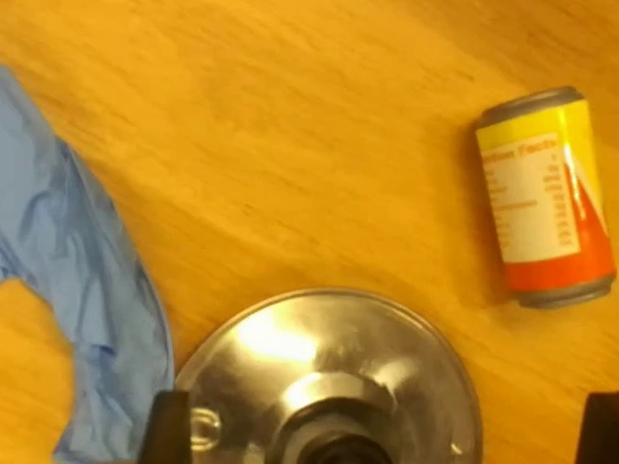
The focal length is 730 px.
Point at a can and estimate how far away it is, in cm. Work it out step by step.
Pixel: (545, 198)
Endpoints: (526, 96), (570, 304)
Span in pixels = √((570 − 526)² + (304 − 96)²) = 213 px
Physical span ≈ 5.5 cm
Depth = focal length × physical span / span in pixels = 730 × 5.5 / 213 = 18.8 cm
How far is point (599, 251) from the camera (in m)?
0.190
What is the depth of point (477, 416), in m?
0.210
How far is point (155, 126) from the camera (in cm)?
19.0
